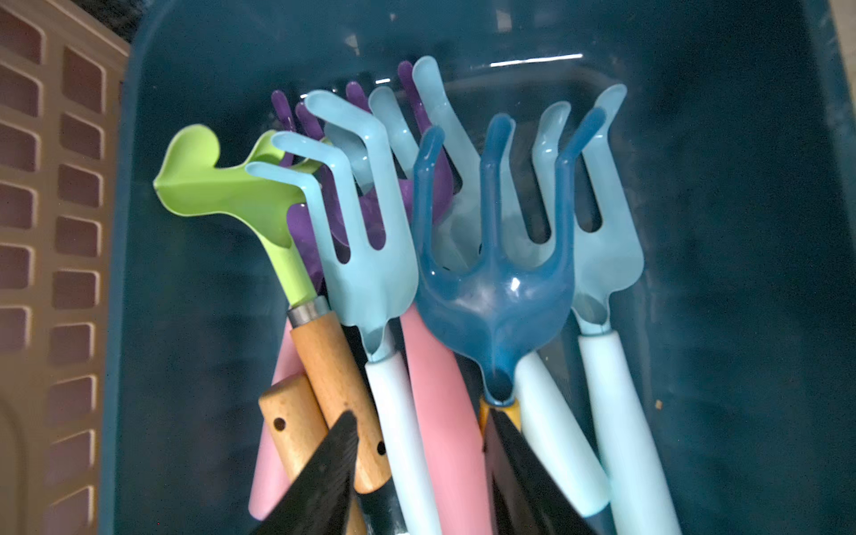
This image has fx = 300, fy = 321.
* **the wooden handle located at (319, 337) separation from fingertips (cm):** 6.6
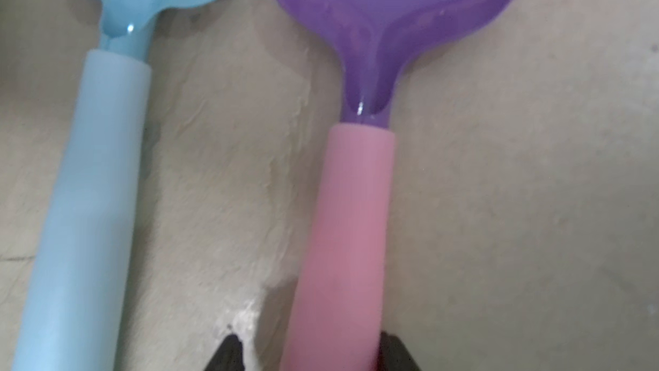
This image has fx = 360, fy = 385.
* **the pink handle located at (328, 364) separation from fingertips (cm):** 1.7
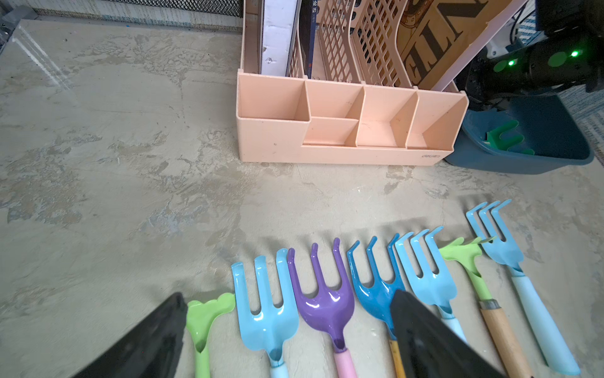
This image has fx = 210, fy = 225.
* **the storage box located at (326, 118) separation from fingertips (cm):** 22.9
